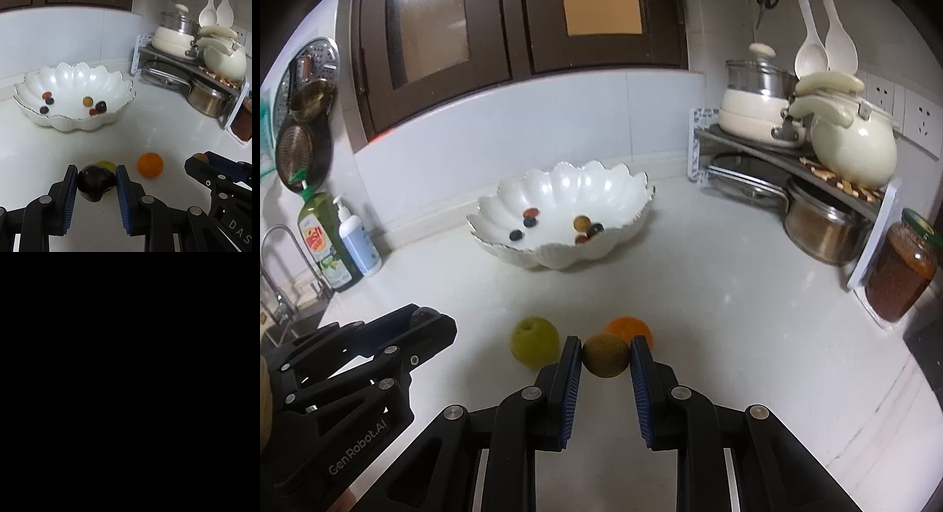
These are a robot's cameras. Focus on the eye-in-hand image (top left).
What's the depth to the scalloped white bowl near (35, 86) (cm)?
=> 36.9 cm from the camera.
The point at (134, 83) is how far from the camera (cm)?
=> It's about 56.9 cm away.
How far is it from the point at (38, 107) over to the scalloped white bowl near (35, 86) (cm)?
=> Estimated: 7.3 cm.
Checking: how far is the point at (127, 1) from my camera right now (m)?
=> 0.517 m or so.
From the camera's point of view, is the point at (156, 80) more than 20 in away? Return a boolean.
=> true
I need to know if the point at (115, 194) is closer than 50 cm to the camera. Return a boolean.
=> true
